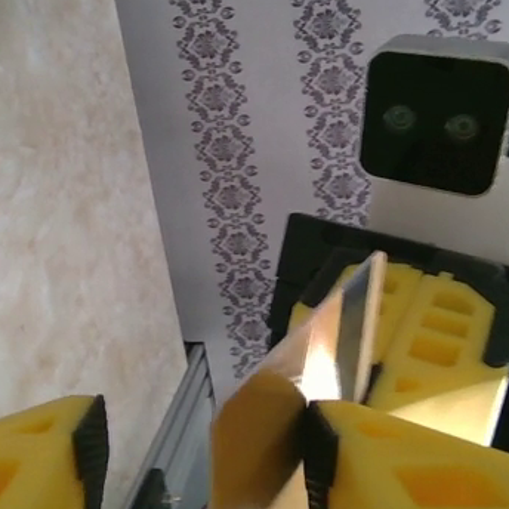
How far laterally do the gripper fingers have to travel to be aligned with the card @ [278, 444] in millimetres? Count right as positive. 11
